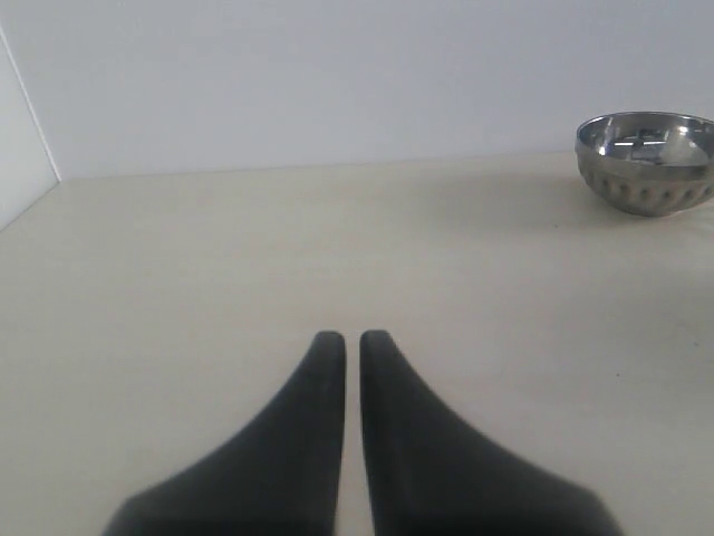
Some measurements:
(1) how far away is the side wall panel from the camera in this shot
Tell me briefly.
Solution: Somewhere near 631 mm.
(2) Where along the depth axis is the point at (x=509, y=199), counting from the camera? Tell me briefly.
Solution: Somewhere near 569 mm.
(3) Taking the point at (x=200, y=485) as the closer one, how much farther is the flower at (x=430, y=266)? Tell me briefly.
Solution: This photo doesn't show any flower.
